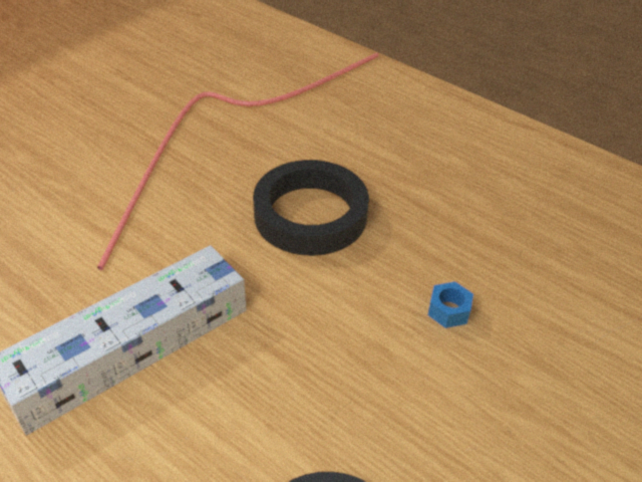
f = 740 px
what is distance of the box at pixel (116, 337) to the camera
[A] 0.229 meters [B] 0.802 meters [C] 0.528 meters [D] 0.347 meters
C
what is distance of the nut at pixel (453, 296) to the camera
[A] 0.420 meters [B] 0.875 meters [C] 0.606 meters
C
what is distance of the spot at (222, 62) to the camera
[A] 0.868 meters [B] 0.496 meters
A
